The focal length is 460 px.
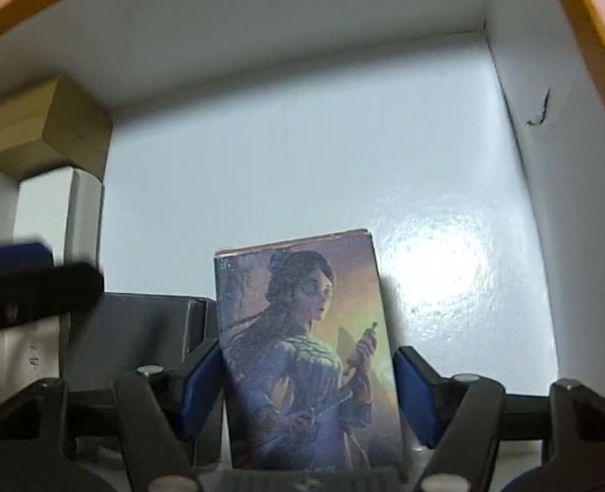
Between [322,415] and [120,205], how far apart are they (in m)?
0.185

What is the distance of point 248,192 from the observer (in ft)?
0.764

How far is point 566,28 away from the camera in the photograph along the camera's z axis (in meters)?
0.109

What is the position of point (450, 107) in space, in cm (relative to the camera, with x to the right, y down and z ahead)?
(7.3, -6.8, 21.3)

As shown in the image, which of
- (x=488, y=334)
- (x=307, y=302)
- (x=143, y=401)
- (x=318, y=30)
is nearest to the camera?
(x=143, y=401)

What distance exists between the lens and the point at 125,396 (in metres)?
0.083

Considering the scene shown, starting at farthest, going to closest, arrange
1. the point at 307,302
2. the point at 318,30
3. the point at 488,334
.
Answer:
the point at 318,30, the point at 488,334, the point at 307,302

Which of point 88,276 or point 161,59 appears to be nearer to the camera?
point 88,276

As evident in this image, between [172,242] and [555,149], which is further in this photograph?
[172,242]

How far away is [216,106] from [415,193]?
0.123 metres

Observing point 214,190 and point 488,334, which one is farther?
point 214,190

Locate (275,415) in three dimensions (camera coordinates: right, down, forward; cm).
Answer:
(-0.8, 4.8, 12.6)

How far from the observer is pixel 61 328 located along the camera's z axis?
21.1 centimetres

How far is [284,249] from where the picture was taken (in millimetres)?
146

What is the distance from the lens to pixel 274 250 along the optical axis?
14.6 cm

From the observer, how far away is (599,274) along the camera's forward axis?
0.119 metres

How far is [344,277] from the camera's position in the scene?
140mm

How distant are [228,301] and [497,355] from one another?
11.6 cm

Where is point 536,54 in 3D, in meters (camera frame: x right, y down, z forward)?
(0.085, -0.070, 0.144)

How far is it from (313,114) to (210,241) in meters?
0.084

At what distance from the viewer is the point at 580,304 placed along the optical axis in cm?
13.8

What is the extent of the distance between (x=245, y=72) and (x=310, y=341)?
0.175m

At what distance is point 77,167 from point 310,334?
0.184m
